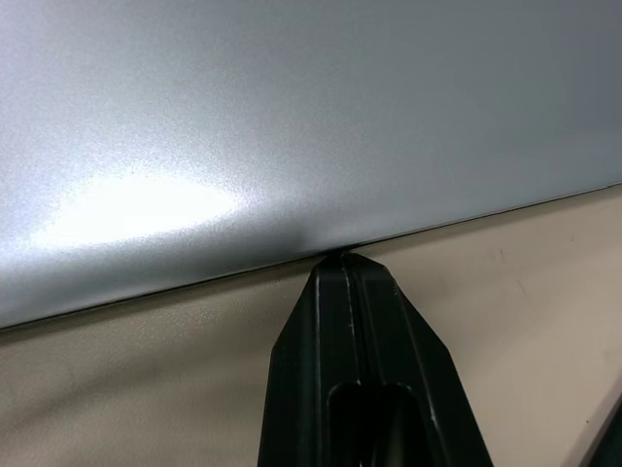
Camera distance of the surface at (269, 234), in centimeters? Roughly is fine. 9 cm
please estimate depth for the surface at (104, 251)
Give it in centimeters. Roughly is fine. 8 cm
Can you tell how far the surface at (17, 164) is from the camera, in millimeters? 73 mm
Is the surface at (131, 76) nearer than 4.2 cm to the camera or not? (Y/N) N
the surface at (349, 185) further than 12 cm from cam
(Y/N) N
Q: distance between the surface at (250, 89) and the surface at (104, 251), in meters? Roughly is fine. 0.05 m
